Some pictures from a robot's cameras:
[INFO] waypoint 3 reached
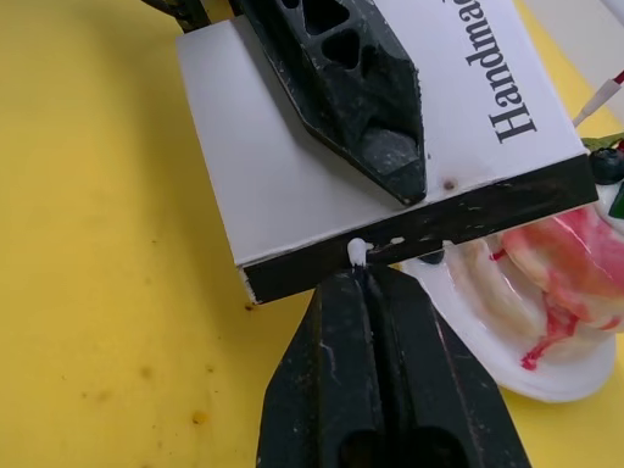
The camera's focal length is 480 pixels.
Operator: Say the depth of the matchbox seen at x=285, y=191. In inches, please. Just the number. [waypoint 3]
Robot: 4.3
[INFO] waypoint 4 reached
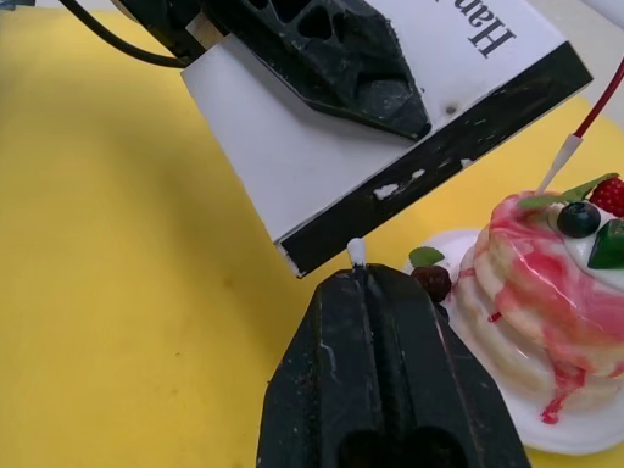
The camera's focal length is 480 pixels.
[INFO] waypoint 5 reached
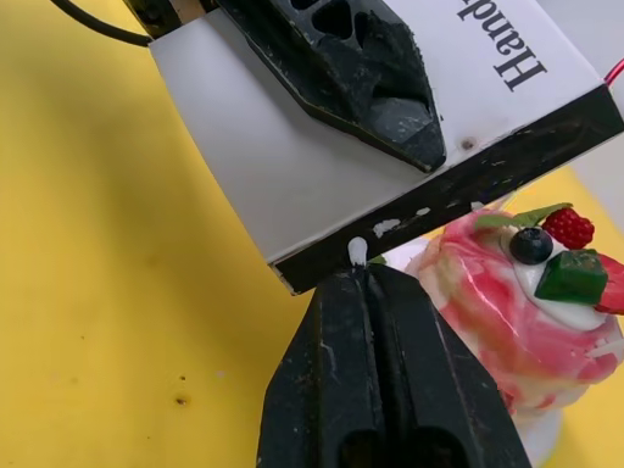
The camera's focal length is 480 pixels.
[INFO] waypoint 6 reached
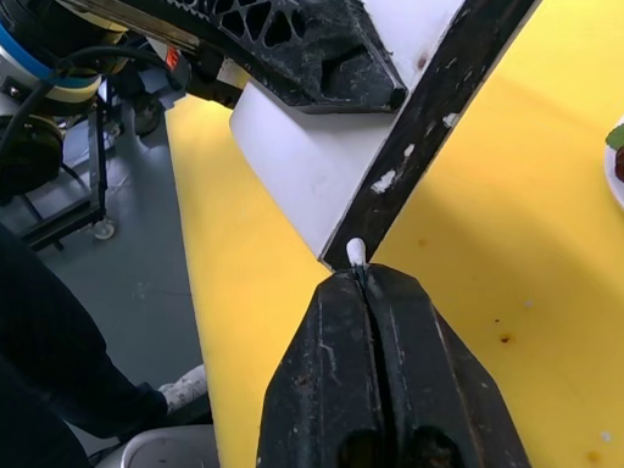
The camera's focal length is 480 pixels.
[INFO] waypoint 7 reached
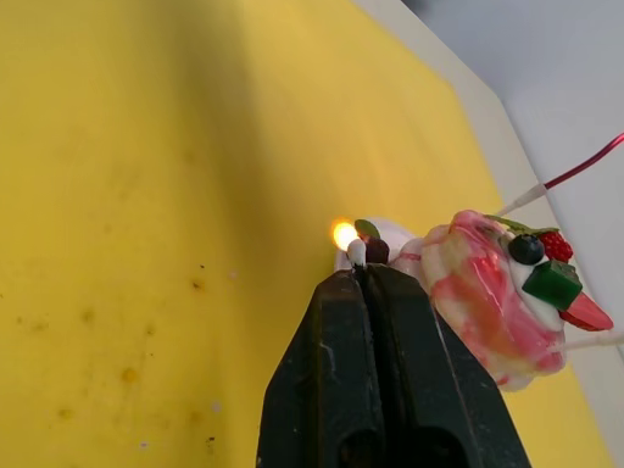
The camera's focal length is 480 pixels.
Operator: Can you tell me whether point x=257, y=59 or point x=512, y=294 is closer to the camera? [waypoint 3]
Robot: point x=257, y=59
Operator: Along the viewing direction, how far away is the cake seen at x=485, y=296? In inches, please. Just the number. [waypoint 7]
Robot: 7.5
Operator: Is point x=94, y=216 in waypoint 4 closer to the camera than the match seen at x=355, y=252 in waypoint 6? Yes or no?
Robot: no
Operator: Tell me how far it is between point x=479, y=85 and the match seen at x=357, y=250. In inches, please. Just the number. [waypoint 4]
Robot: 1.7
